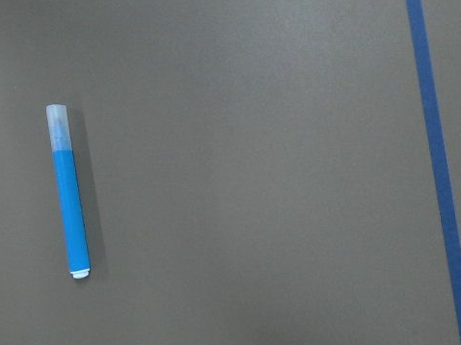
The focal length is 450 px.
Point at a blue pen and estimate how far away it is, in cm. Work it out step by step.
Pixel: (78, 259)
Opposite edges: (56, 104), (81, 278)
Size in pixels = sqrt((81 - 56)^2 + (278 - 104)^2) = 176 px
Real size: about 13.4 cm
Depth = focal length * real size / size in pixels = 450 * 13.4 / 176 = 34.3 cm
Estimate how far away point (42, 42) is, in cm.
35.3
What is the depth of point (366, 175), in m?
0.319
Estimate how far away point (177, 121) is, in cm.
33.8
